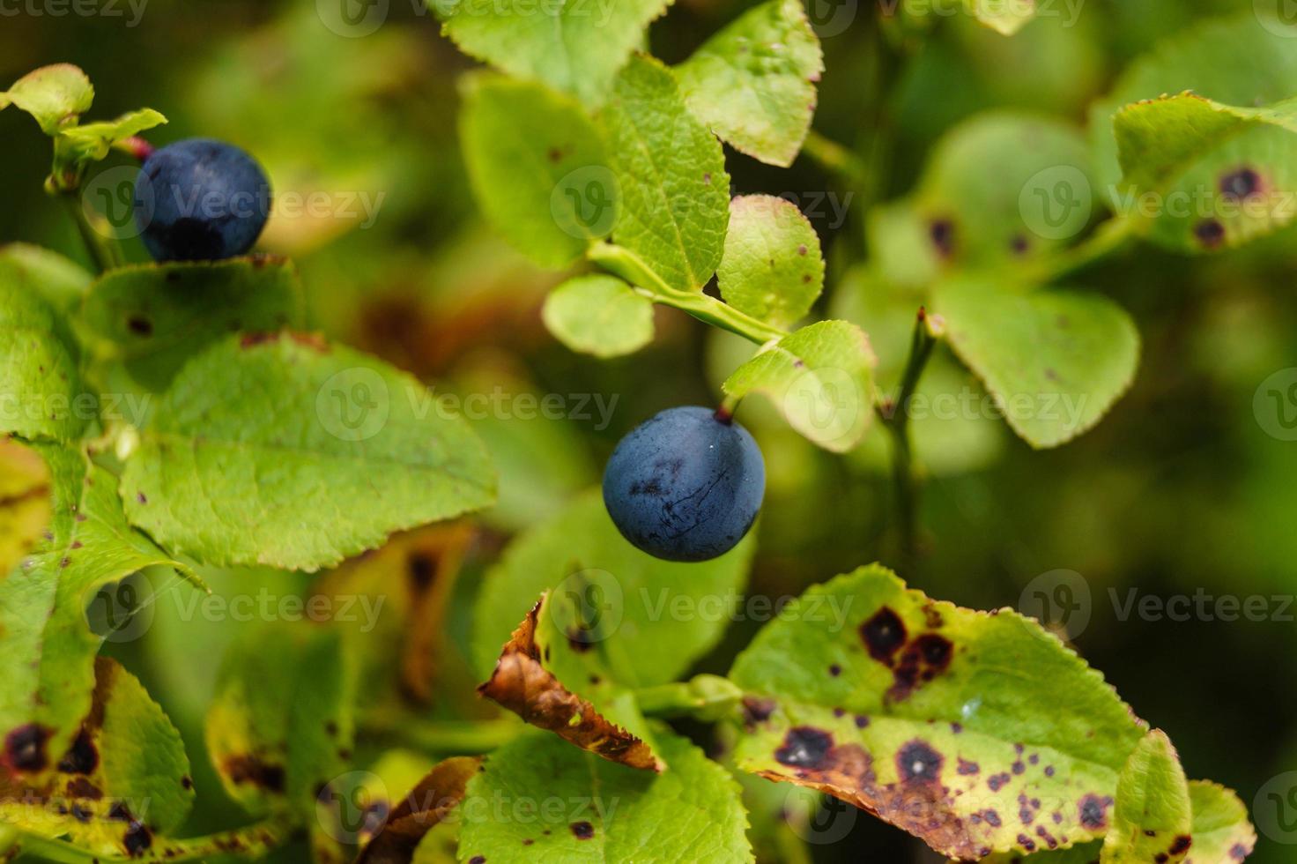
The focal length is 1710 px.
Input: Could you tell me the width of the spotted leaf @ (937, 718)? I need it in inches.
Output: About 0.4 inches
Input: How long is the spotted leaf @ (937, 718) physically? I need it in inches.
Output: About 0.8 inches
